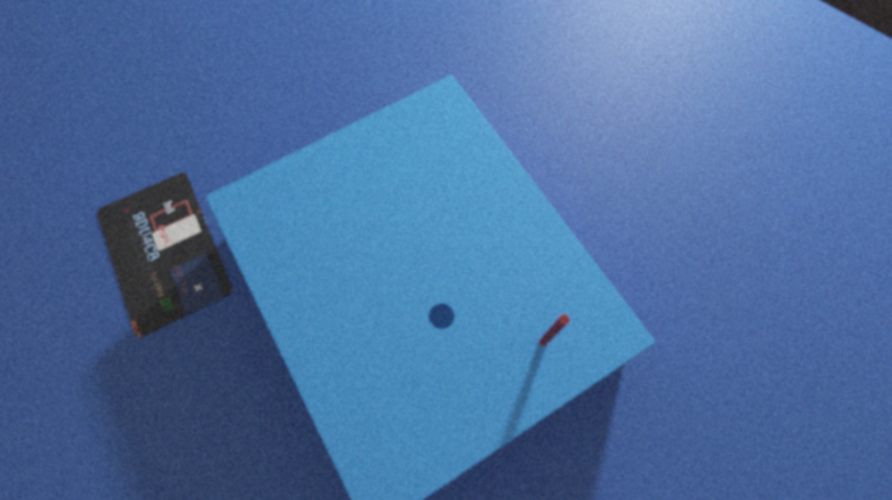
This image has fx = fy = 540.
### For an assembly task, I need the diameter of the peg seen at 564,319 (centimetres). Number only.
0.4

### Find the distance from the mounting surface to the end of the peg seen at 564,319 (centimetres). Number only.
4.4

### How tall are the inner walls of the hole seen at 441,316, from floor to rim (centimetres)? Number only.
0.9

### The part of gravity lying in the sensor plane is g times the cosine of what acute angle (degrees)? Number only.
70

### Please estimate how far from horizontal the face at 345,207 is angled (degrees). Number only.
0

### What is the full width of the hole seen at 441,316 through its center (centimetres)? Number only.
1.2

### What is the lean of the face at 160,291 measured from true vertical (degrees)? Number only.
90

